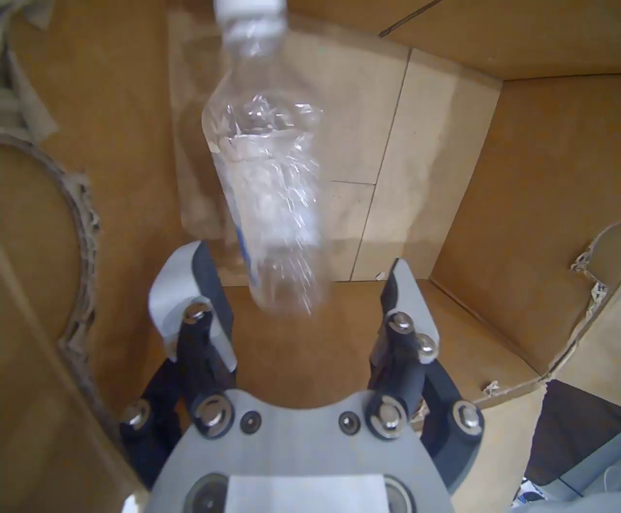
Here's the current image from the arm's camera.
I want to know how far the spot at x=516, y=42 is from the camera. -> 148 millimeters
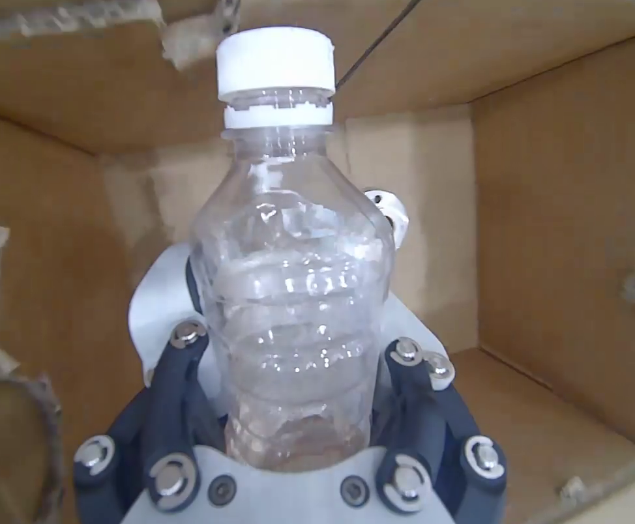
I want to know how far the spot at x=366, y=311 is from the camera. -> 85 millimeters
